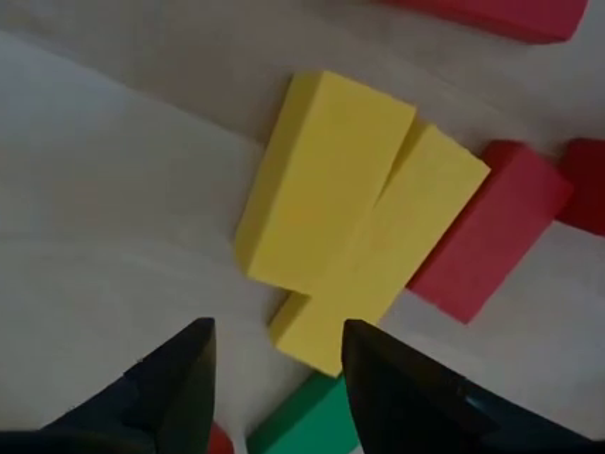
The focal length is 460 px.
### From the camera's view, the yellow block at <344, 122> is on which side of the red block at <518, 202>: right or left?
Left

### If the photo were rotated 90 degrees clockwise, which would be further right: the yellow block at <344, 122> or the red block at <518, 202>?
The yellow block

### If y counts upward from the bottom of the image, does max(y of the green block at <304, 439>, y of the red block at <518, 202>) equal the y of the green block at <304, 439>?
No

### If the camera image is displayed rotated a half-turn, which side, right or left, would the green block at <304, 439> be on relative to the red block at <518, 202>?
Right

